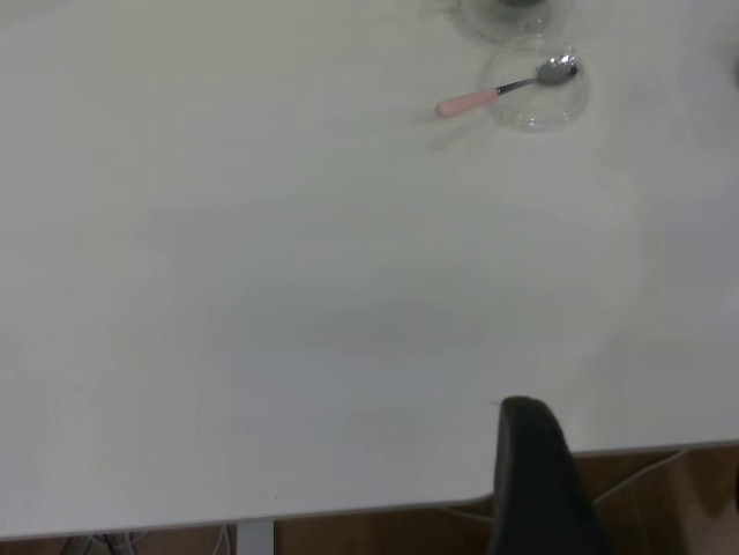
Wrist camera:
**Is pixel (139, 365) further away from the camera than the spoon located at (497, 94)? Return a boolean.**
false

